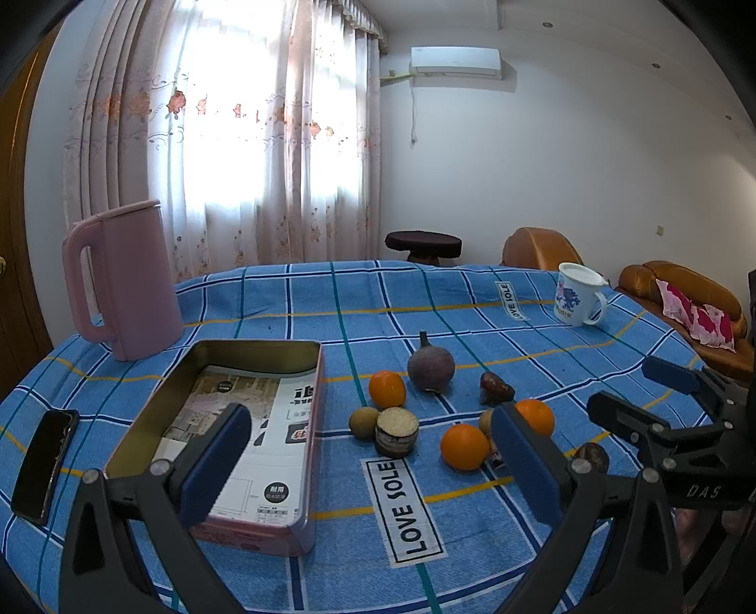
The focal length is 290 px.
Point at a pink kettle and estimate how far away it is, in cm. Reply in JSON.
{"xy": [135, 293], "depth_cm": 29.4}
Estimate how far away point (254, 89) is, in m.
0.94
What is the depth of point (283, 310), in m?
0.44
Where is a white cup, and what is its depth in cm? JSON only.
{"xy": [579, 286], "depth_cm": 40.5}
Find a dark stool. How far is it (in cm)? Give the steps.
Location: (426, 246)
Edges: (385, 241), (461, 252)
Size in pixels = √((461 − 385)² + (252 − 241)²) = 77 px
Actual size ≈ 59.3 cm
Depth = focal length × actual size / size in pixels = 290 × 59.3 / 77 = 223.3 cm
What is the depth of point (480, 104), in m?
1.86
